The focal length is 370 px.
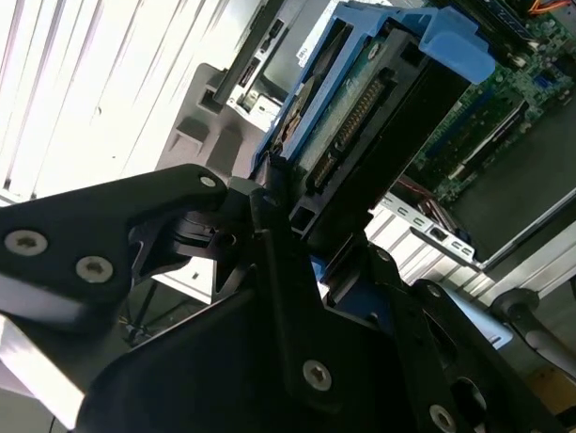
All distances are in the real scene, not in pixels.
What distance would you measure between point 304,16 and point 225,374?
29.6cm

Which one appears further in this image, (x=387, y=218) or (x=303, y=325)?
(x=387, y=218)

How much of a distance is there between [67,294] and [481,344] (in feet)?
0.342

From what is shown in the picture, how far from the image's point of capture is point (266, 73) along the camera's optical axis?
0.318 metres

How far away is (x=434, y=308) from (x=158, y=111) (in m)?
0.471

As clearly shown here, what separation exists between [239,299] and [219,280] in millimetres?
29

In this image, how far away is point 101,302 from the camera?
0.209ft

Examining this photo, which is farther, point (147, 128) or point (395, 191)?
point (147, 128)

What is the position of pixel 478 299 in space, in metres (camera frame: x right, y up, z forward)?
(0.344, -0.150, 0.672)

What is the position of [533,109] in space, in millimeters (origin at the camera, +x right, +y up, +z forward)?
(312, 135, 472)

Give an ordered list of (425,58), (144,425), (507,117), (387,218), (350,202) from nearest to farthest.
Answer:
(144,425) < (425,58) < (350,202) < (507,117) < (387,218)

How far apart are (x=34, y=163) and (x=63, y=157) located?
4.8cm

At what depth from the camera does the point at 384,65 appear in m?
0.111

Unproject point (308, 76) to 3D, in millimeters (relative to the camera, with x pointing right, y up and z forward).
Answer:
(11, 73, 196)

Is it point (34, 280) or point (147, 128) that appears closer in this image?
point (34, 280)

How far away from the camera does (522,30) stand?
1.348 feet

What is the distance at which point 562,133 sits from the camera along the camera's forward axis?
16.86 inches

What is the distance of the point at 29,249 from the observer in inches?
2.56

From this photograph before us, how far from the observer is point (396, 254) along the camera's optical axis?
2.027 ft

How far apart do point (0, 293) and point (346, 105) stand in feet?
0.349

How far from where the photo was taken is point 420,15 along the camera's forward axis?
4.33 inches

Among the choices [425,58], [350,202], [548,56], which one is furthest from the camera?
[548,56]

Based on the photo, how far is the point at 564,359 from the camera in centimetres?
60.0
